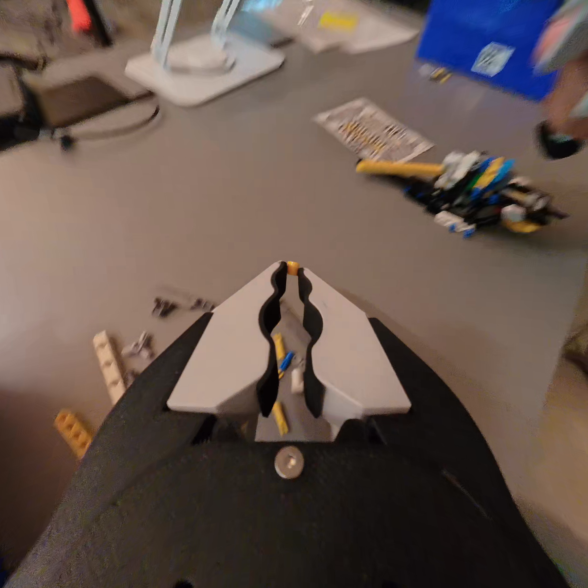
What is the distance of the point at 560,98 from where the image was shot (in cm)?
14.5

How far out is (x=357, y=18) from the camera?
56.5 cm

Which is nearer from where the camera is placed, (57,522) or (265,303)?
(57,522)

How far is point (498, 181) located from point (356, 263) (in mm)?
164

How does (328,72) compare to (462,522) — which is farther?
(328,72)

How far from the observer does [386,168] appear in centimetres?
28.3

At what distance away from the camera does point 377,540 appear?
41 millimetres

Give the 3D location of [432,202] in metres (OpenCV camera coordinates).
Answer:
(0.158, -0.104, 0.281)

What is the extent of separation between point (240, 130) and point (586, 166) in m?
0.487

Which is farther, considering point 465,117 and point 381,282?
point 465,117

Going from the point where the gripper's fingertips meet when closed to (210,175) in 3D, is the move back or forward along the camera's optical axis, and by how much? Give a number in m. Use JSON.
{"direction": "forward", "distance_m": 0.142}

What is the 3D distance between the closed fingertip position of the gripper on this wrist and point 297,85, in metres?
0.417

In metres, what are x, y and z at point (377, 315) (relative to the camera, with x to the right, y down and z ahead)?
(0.075, 0.019, 0.221)

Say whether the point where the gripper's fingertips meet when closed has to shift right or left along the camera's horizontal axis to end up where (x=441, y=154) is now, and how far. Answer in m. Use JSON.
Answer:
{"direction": "right", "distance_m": 0.204}

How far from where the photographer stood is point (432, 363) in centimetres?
20.4

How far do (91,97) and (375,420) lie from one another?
0.533 m

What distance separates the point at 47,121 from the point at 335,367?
19.22 inches

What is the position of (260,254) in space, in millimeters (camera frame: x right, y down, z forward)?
(-33, -39, 245)

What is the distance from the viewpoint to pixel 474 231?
277mm

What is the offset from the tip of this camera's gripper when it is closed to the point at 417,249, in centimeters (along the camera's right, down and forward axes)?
(13.1, -3.3, 10.7)

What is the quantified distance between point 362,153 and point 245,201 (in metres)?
0.177

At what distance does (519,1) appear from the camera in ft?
1.197

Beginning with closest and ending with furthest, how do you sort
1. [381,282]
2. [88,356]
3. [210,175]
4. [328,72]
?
1. [88,356]
2. [381,282]
3. [210,175]
4. [328,72]

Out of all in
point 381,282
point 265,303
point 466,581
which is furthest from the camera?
point 381,282

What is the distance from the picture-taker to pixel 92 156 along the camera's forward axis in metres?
0.298

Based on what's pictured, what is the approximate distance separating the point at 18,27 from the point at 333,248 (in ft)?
11.612

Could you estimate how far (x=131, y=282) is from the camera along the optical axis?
0.729ft
